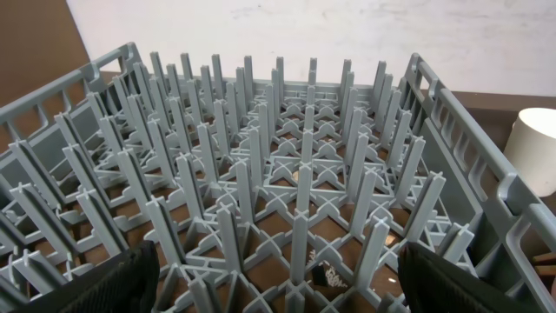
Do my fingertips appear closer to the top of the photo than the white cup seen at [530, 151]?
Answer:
no
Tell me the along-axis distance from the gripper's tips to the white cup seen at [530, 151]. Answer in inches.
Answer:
7.8
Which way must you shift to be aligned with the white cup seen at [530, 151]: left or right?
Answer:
right
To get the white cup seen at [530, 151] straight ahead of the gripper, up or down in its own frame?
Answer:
down
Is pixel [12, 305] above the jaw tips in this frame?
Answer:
no
